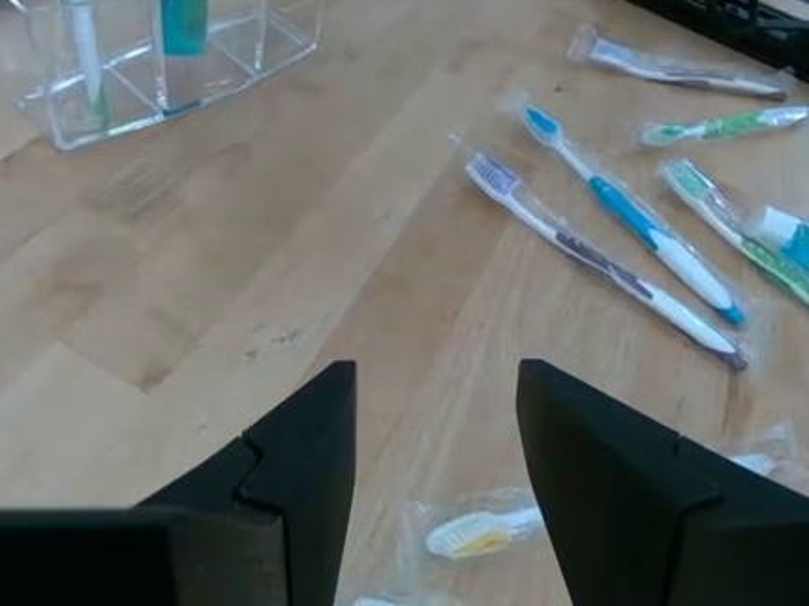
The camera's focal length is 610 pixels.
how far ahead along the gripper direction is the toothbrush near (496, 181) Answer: roughly 26 centimeters
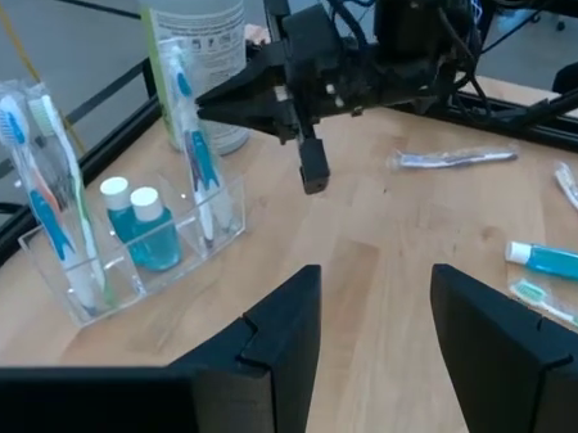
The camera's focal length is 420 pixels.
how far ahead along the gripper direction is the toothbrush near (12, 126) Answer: roughly 20 centimeters
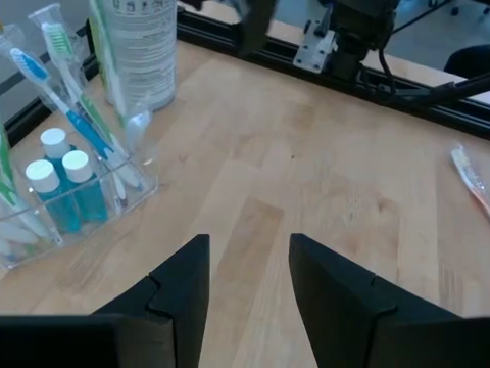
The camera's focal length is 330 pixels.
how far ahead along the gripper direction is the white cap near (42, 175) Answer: roughly 17 centimeters
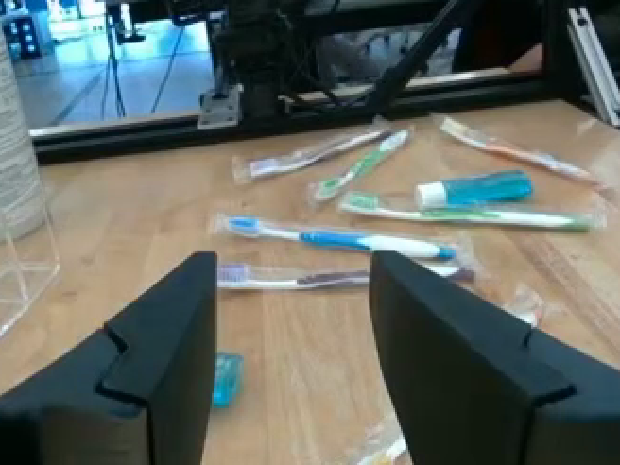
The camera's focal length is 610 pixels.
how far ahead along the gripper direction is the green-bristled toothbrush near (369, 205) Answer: roughly 38 centimeters
